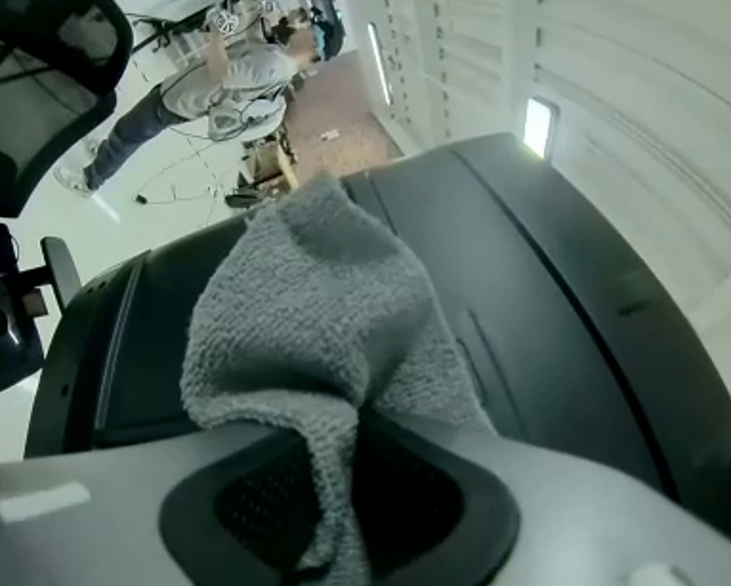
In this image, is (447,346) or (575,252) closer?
(447,346)

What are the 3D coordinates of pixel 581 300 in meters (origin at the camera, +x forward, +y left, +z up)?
(0.203, -0.173, -0.009)

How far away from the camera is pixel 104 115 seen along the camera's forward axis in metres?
0.45

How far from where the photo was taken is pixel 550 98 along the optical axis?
57.33 inches

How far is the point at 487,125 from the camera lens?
2257 mm

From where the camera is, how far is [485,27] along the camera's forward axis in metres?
1.59

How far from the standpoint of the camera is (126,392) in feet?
0.80

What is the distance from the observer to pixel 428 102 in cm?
312.4

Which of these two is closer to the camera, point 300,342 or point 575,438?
point 300,342

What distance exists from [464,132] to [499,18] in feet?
4.44

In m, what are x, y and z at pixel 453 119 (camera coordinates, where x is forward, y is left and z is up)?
(2.869, -1.026, 1.958)

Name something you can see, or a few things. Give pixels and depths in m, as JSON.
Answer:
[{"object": "cloth", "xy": [312, 308], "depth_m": 0.104}]

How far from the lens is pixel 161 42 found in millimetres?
2067

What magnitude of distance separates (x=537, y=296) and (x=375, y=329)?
170 mm

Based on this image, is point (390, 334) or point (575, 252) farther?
point (575, 252)

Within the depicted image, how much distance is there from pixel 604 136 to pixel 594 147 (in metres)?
0.11

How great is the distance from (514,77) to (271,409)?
7.495ft

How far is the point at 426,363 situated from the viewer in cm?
11.2
